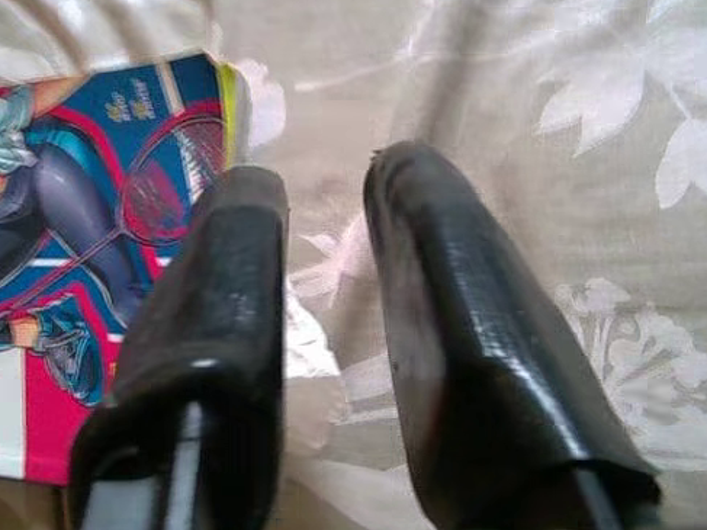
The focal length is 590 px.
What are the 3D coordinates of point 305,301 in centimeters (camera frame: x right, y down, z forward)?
(-1.5, 1.1, 18.0)

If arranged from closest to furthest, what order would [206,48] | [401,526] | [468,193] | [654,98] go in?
1. [468,193]
2. [401,526]
3. [654,98]
4. [206,48]

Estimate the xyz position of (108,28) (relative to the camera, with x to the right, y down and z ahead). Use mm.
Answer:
(-102, -99, 235)

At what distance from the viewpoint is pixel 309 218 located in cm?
19.1

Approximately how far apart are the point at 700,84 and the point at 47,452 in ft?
0.752

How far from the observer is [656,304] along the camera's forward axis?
16.4 cm

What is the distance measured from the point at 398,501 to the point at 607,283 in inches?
3.35

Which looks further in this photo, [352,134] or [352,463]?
[352,134]

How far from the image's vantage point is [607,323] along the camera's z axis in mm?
165

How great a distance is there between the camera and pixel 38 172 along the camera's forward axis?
204 mm

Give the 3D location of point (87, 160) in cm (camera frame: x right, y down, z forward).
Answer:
(-9.4, -3.7, 19.9)

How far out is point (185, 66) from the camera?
0.633 ft

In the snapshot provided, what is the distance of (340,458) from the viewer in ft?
0.545

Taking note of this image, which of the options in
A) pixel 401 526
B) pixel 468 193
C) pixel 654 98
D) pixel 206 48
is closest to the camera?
pixel 468 193

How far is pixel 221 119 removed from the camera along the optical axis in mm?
189

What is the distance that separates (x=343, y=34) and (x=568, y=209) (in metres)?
0.104

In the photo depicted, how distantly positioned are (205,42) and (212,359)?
187 mm

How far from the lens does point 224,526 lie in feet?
0.247

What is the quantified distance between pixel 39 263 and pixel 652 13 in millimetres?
222

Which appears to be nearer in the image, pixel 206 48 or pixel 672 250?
pixel 672 250

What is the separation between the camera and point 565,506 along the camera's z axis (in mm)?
68

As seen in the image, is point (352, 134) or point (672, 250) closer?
point (672, 250)

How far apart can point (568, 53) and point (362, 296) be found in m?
0.108
